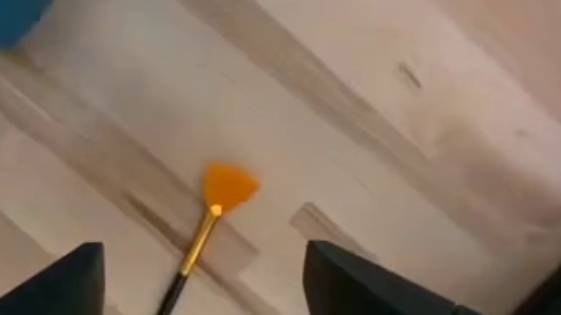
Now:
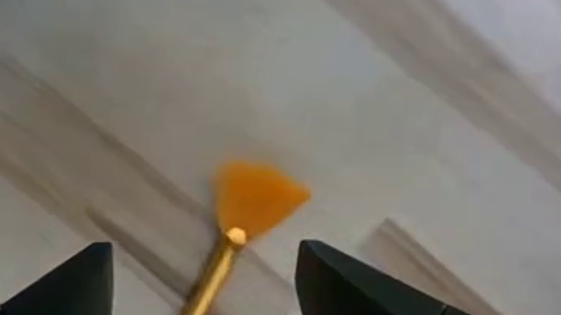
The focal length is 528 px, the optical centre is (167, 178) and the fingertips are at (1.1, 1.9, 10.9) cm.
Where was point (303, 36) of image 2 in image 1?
[254, 90]
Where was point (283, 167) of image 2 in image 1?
[244, 167]
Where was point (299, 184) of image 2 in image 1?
[253, 177]
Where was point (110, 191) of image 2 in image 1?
[140, 182]
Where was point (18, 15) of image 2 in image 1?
[91, 76]
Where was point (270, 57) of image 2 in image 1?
[236, 102]
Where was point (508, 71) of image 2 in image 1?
[373, 113]
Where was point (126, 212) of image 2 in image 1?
[149, 195]
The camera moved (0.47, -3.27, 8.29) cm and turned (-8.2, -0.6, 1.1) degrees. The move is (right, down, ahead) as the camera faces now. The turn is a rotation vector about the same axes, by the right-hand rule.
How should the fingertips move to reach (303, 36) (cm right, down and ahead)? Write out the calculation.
Match in image 1: (254, 90)
Lens distortion: small
With the camera's turn undone = (254, 90) rotated by (8.2, 0.6, -1.1) degrees = (260, 8)
Shift in x = 260 - 303 = -43 px
Pixels from centre = 260 - 167 = 93 px
Depth = (focal length * move right - pixels from centre * move ahead) / shift = (528 * 0.47 - 93 * 8.29) / (-43) = (248.16 - 770.97) / (-43) = -522.81 / (-43) = 12.2 cm
Right of the camera = (x - centre x) * depth / focal length = (303 - 167) * 12.2 / 528 = 3.1 cm
Down from the camera = (y - centre y) * depth / focal length = (36 - 178) * 12.2 / 528 = -3.3 cm
Offset = (right, down, depth) - fingertips = (3.1, -3.3, 12.2) - (1.1, 1.9, 10.9) = (2.0, -5.2, 1.3) cm
Would the fingertips close on that exact spot? no
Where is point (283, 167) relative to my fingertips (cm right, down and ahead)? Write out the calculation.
Match in image 1: (244, 167)
Lens distortion: small
With the camera's turn undone = (244, 167) rotated by (8.2, 0.6, -1.1) degrees = (250, 89)
Shift in y = 89 - 167 = -78 px
Pixels from centre = 89 - 178 = -89 px
Depth = (focal length * move down - pixels from centre * move ahead) / shift = (528 * (-3.27) - (-89) * 8.29) / (-78) = (-1726.56 - (-737.81)) / (-78) = -988.75 / (-78) = 12.7 cm
Right of the camera = (x - centre x) * depth / focal length = (283 - 167) * 12.7 / 528 = 2.8 cm
Down from the camera = (y - centre y) * depth / focal length = (167 - 178) * 12.7 / 528 = -0.3 cm
Offset = (right, down, depth) - fingertips = (2.8, -0.3, 12.7) - (1.1, 1.9, 10.9) = (1.7, -2.2, 1.8) cm
Would the fingertips close on that exact spot? no
